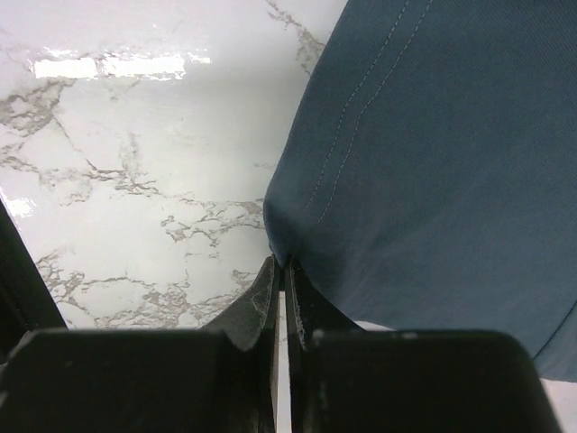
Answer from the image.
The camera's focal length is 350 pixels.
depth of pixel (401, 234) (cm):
14.8
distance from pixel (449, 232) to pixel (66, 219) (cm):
15.5
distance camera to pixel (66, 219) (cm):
13.4
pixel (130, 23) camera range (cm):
10.0
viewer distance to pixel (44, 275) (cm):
14.8
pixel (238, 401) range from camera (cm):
4.8
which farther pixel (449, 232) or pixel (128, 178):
pixel (449, 232)
